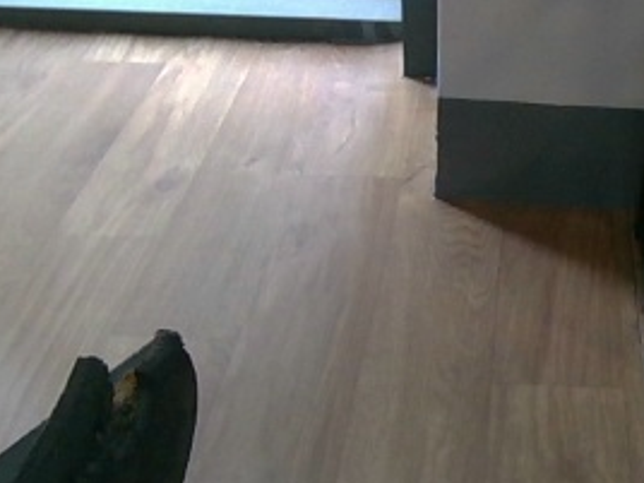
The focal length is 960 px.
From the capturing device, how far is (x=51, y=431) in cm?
8.6

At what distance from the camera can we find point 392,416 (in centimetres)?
73.2

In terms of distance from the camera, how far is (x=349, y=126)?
3.631 feet

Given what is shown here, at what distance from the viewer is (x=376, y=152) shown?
3.440ft

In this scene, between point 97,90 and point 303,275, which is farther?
point 97,90

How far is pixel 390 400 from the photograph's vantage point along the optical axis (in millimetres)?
744

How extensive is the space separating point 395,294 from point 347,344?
2.83 inches

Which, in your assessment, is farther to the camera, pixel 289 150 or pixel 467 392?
pixel 289 150

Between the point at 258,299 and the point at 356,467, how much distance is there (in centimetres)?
20.3

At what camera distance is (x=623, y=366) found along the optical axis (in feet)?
2.447

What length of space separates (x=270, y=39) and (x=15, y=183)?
430 mm

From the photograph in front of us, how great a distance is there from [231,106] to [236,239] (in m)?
0.286

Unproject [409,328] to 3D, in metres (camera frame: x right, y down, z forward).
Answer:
(0.074, 0.071, 0.804)

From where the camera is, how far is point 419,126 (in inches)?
43.08

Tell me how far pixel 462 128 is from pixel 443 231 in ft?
0.330

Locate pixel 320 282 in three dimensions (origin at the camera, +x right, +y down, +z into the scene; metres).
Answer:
(0.001, 0.035, 0.863)

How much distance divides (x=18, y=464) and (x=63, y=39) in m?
1.355

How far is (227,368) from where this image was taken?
2.587 feet

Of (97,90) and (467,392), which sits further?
(97,90)

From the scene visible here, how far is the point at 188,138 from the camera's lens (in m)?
1.104

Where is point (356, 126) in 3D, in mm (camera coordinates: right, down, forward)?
(41, -132, 1106)
